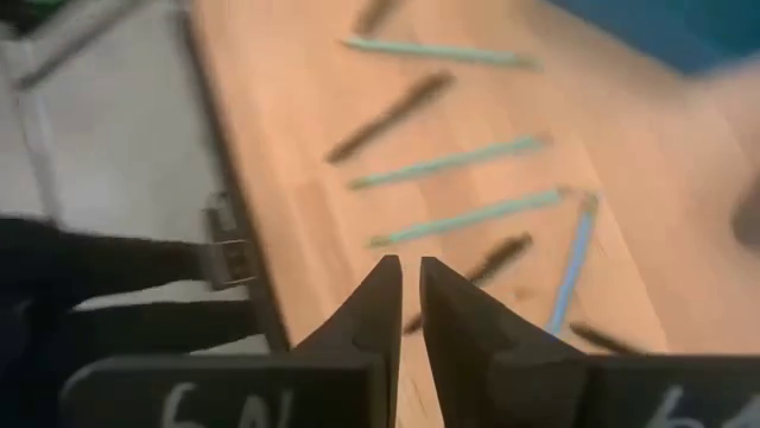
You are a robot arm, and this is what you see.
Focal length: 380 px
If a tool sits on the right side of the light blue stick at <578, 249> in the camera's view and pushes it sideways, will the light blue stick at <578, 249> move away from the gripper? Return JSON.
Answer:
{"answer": "no"}
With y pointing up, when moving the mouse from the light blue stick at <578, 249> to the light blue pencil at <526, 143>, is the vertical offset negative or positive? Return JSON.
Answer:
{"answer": "positive"}
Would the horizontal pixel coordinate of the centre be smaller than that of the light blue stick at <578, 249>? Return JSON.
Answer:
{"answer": "yes"}
